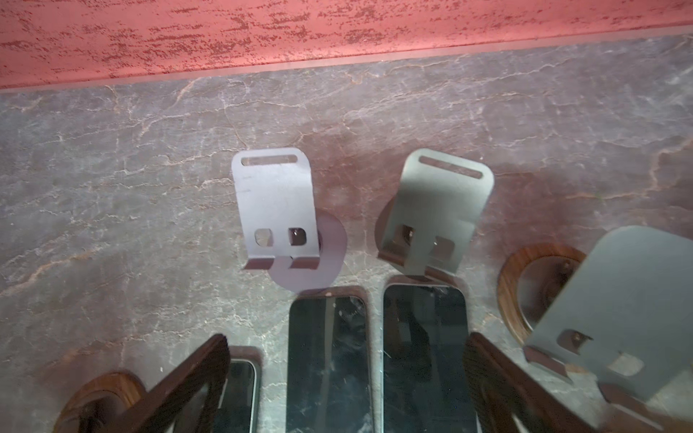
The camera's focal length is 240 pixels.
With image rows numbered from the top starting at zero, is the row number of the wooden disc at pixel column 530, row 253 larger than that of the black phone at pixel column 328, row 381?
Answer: No.
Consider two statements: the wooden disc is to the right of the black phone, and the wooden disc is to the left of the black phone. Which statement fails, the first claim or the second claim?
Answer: The second claim.
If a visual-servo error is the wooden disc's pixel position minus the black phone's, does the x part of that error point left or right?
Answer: Right.
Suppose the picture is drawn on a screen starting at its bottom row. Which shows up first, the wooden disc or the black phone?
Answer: The black phone.
